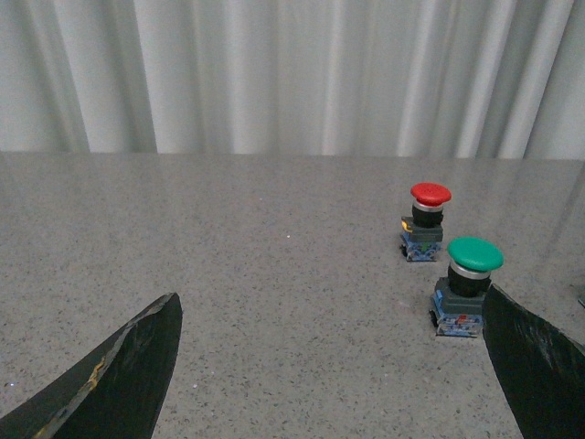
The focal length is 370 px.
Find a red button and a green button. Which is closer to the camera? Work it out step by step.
Red button: at (430, 194), depth ≈ 35.0 cm
Green button: at (473, 253), depth ≈ 26.2 cm
Compare the depths: 26.2 < 35.0
Answer: green button
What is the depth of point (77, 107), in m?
0.660
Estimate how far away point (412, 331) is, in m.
0.297
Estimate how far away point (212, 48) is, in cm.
60.7
